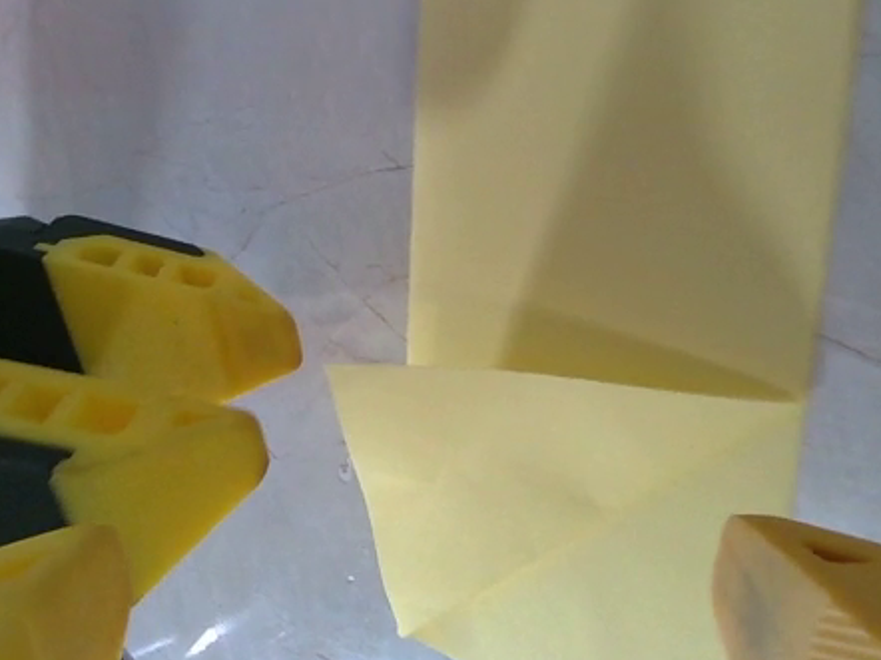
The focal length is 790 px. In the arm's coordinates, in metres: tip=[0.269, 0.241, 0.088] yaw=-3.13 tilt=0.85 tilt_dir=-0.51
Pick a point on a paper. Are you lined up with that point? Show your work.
Paper: pixel (642, 12)
Where the gripper would land if lowered straight down: (708, 430)
Error right in the image ≈ -0.012 m
Error up in the image ≈ 0.079 m
Image right, in the arm's axes = (cos(yaw), sin(yaw)) = (cos(-3.13), sin(-3.13)) = (-1.000, -0.012)
Image up, in the arm's axes = (-sin(yaw), cos(yaw)) = (0.012, -1.000)
Move = error right × image right + error up × image up = -0.012 × (-1.000, -0.012) + 0.079 × (0.012, -1.000) = (0.013, -0.079) m
New position = tip + move = (0.269, 0.241) + (0.013, -0.079) = (0.282, 0.162) m
Distance to move = √(0.013² + (-0.079)²) = 0.080 m
Lined up (within 0.02 m)? 0.080 ≥ 0.02, so no
